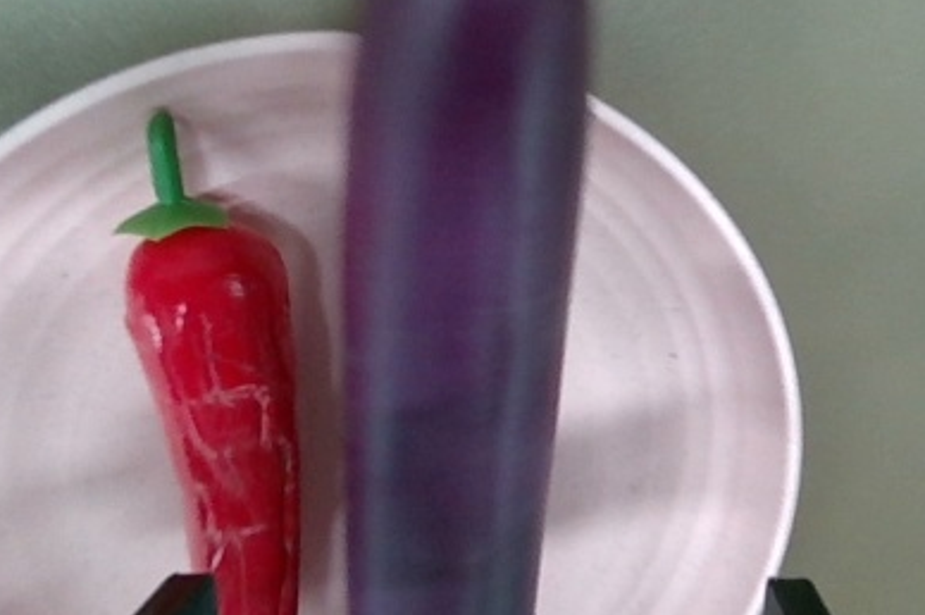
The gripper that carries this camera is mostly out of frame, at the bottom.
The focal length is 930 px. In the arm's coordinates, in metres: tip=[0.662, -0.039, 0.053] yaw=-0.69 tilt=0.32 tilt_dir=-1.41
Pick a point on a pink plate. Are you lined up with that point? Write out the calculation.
Pink plate: at (668, 287)
Going straight down, the gripper lands at: (474, 528)
Error right in the image ≈ 0.049 m
Error up in the image ≈ 0.039 m
Image right, in the arm's axes = (cos(yaw), sin(yaw)) = (cos(-0.69), sin(-0.69)) = (0.771, -0.637)
Image up, in the arm's axes = (-sin(yaw), cos(yaw)) = (0.637, 0.771)
Move = error right × image right + error up × image up = 0.049 × (0.771, -0.637) + 0.039 × (0.637, 0.771) = (0.063, -0.001) m
New position = tip + move = (0.662, -0.039) + (0.063, -0.001) = (0.725, -0.040) m
Length of the move = √(0.063² + (-0.001)²) = 0.063 m
Lined up (within 0.02 m)? 0.063 ≥ 0.02, so no
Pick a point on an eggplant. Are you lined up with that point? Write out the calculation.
Eggplant: at (463, 313)
Going straight down, the gripper lands at: (474, 528)
Error right in the image ≈ 0.001 m
Error up in the image ≈ 0.044 m
Image right, in the arm's axes = (cos(yaw), sin(yaw)) = (cos(-0.69), sin(-0.69)) = (0.771, -0.637)
Image up, in the arm's axes = (-sin(yaw), cos(yaw)) = (0.637, 0.771)
Move = error right × image right + error up × image up = 0.001 × (0.771, -0.637) + 0.044 × (0.637, 0.771) = (0.029, 0.033) m
New position = tip + move = (0.662, -0.039) + (0.029, 0.033) = (0.691, -0.006) m
Length of the move = √(0.029² + 0.033²) = 0.044 m
Lined up (within 0.02 m)? 0.044 ≥ 0.02, so no
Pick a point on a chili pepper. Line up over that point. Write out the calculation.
Chili pepper: at (225, 430)
Going straight down, the gripper lands at: (474, 528)
Error right in the image ≈ -0.045 m
Error up in the image ≈ 0.025 m
Image right, in the arm's axes = (cos(yaw), sin(yaw)) = (cos(-0.69), sin(-0.69)) = (0.771, -0.637)
Image up, in the arm's axes = (-sin(yaw), cos(yaw)) = (0.637, 0.771)
Move = error right × image right + error up × image up = -0.045 × (0.771, -0.637) + 0.025 × (0.637, 0.771) = (-0.019, 0.048) m
New position = tip + move = (0.662, -0.039) + (-0.019, 0.048) = (0.643, 0.009) m
Length of the move = √((-0.019)² + 0.048²) = 0.052 m
Lined up before moving (within 0.02 m)? 0.052 ≥ 0.02, so no
